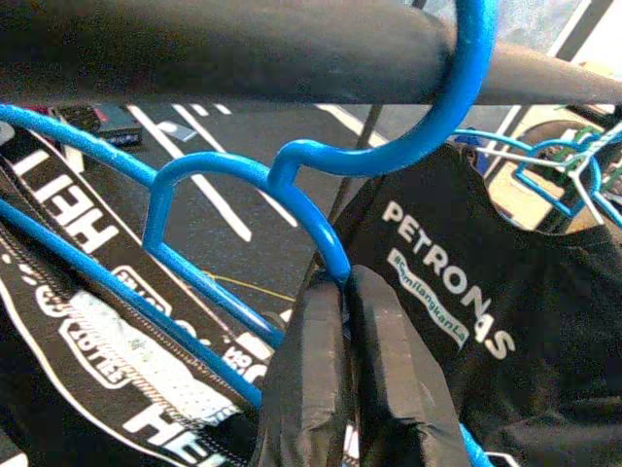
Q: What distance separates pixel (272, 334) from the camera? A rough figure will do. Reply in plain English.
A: The picture puts pixel (272, 334) at a depth of 0.13m.
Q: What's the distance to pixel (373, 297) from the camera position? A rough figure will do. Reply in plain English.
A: The range from the camera to pixel (373, 297) is 0.08m.
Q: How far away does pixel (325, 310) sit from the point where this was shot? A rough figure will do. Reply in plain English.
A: From the lens, pixel (325, 310) is about 0.08m away.
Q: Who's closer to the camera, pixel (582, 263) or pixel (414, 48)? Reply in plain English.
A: The nearer to the camera, of pixel (582, 263) and pixel (414, 48), is pixel (414, 48).
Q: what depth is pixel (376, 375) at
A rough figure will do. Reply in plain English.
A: Pixel (376, 375) sits 0.07m from the camera.
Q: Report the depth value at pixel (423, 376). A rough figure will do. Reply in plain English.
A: The distance between the lens and pixel (423, 376) is 0.07m.
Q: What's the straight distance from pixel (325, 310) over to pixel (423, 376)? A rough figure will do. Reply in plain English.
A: The direct distance between pixel (325, 310) and pixel (423, 376) works out to 0.02m.
